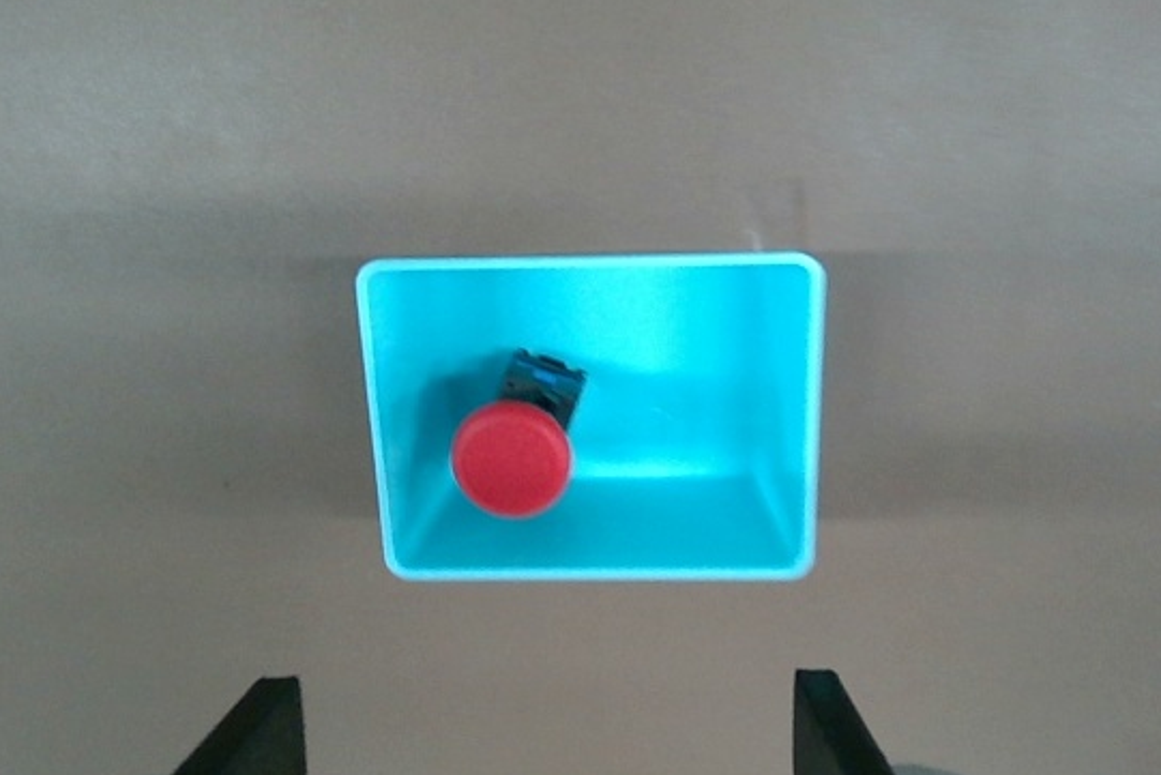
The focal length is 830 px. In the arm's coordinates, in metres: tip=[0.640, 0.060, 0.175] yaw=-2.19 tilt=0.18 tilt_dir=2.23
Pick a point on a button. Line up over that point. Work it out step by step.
Button: pixel (507, 458)
Going straight down, the gripper lands at: (602, 416)
Offset right in the image ≈ -0.025 m
Offset up in the image ≈ 0.012 m (as if seen from straight overhead; perspective puts the point's pixel below the landing spot)
Image right, in the arm's axes = (cos(yaw), sin(yaw)) = (cos(-2.19), sin(-2.19)) = (-0.580, -0.814)
Image up, in the arm's axes = (-sin(yaw), cos(yaw)) = (0.814, -0.580)
Move = offset right · image right + offset up · image up = -0.025 · (-0.580, -0.814) + 0.012 · (0.814, -0.580) = (0.024, 0.013) m
New position = tip + move = (0.640, 0.060) + (0.024, 0.013) = (0.664, 0.073) m
Length of the move = √(0.024² + 0.013²) = 0.027 m
Lined up before the move (within 0.02 m)? 0.027 ≥ 0.02, so no
